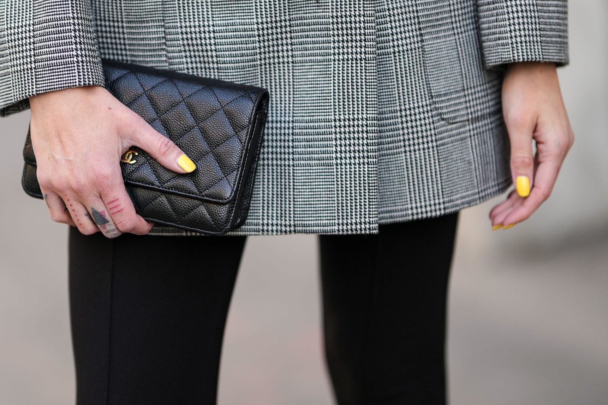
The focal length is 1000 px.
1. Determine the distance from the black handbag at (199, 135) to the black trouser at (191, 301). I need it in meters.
0.15
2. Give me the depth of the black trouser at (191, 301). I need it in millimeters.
859
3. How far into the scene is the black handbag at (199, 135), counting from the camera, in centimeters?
81
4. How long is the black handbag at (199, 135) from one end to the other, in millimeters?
184
